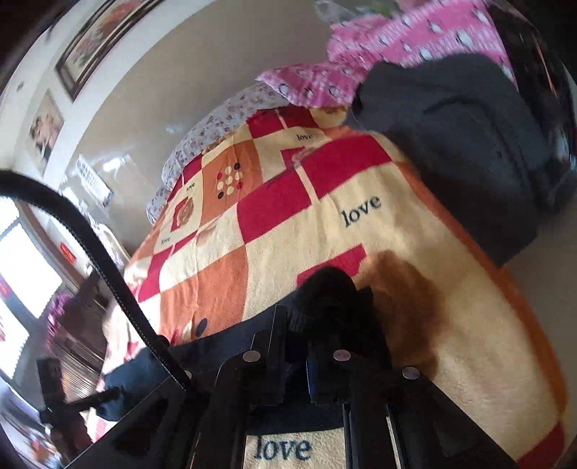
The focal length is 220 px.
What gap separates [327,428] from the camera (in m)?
0.121

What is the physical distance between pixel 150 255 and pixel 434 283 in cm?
91.9

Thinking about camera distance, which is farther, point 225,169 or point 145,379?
point 225,169

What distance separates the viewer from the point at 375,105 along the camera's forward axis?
47.1 centimetres

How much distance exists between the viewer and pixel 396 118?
0.359 meters

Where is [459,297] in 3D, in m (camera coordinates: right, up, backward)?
(0.130, -0.031, -0.133)

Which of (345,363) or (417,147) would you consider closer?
(345,363)

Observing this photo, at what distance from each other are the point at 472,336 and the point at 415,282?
0.072m

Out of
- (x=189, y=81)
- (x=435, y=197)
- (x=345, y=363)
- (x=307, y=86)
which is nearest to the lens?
(x=345, y=363)

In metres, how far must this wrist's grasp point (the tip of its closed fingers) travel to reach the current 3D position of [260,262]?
0.209

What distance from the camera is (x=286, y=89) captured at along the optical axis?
0.759m

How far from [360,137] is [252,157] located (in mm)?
541

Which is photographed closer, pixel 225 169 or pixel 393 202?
pixel 393 202

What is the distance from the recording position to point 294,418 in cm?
13.6

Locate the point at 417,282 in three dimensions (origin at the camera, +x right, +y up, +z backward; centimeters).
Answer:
(10.9, -2.2, -16.7)

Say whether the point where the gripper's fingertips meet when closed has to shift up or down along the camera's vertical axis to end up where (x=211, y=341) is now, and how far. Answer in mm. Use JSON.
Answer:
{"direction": "down", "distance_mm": 63}

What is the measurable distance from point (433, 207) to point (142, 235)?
1903mm

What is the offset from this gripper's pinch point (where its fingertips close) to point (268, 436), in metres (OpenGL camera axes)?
(-0.019, -0.112, -0.009)

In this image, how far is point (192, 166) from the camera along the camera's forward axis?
0.923 meters

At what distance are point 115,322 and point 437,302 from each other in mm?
805

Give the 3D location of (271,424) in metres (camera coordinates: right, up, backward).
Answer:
(-0.015, -0.135, -0.141)

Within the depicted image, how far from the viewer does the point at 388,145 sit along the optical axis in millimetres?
285

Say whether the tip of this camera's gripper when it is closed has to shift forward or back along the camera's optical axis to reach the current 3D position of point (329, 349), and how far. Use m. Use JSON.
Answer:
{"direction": "back", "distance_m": 0.049}

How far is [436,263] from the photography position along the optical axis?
16.7 cm

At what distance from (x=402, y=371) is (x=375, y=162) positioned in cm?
29.0

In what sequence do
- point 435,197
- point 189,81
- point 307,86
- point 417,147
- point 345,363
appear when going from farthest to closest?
1. point 189,81
2. point 307,86
3. point 417,147
4. point 435,197
5. point 345,363

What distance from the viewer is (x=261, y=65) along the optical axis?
0.912m
